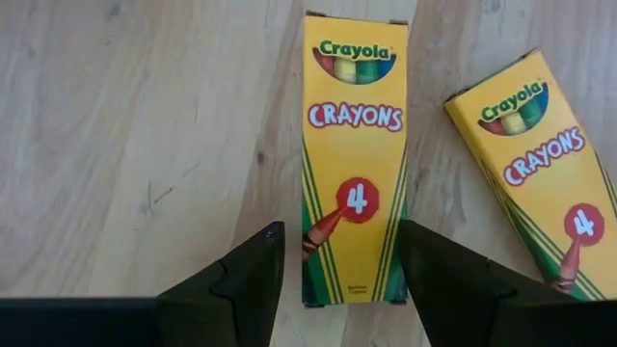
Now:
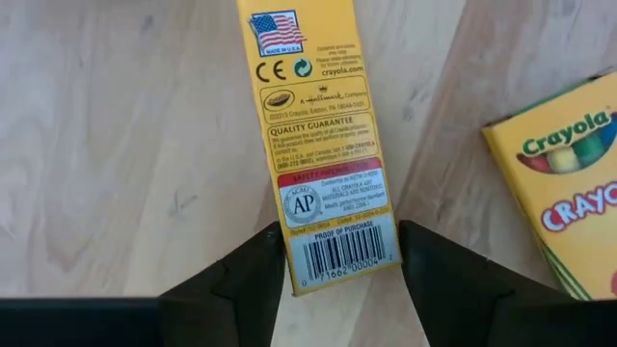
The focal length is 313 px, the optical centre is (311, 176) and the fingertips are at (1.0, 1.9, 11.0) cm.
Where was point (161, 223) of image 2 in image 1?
[130, 220]
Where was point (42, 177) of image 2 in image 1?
out of view
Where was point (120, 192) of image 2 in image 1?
[82, 188]
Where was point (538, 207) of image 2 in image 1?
[500, 166]
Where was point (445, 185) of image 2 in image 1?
[420, 156]
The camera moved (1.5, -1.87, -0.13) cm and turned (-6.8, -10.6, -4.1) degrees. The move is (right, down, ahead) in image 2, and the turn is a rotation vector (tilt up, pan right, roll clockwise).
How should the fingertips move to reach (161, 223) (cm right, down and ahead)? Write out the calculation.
In image 1: (130, 220)
Lens distortion: small
Corrected for the turn = (130, 220) rotated by (6.8, 10.6, 4.1) degrees = (200, 171)
Shift in y = 171 − 223 = -52 px
Pixels from centre = 171 − 176 = -5 px
Depth = (focal length × move down − pixels from centre × move ahead) / shift = (313 × (-1.87) − (-5) × (-0.13)) / (-52) = (-585.31 − 0.65) / (-52) = -585.96 / (-52) = 11.3 cm
Right of the camera = (x − centre x) × depth / focal length = (161 − 311) × 11.3 / 313 = -5.4 cm
Down from the camera = (y − centre y) × depth / focal length = (223 − 176) × 11.3 / 313 = 1.7 cm
Offset = (right, down, depth) − fingertips = (-5.4, 1.7, 11.3) − (1.0, 1.9, 11.0) = (-6.4, -0.2, 0.3) cm
Between the fingers? no
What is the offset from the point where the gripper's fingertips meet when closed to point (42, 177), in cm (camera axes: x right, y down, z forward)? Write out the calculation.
In image 1: out of view, so can't triangulate
Depth ≈ 12.4 cm
Right of the camera = (x − centre x) × depth / focal length = (42 − 311) × 12.4 / 313 = -10.7 cm
Down from the camera = (y − centre y) × depth / focal length = (177 − 176) × 12.4 / 313 = 0.0 cm
Offset = (right, down, depth) − fingertips = (-10.7, 0.0, 12.4) − (1.0, 1.9, 11.0) = (-11.7, -1.9, 1.4) cm
Between the fingers? no
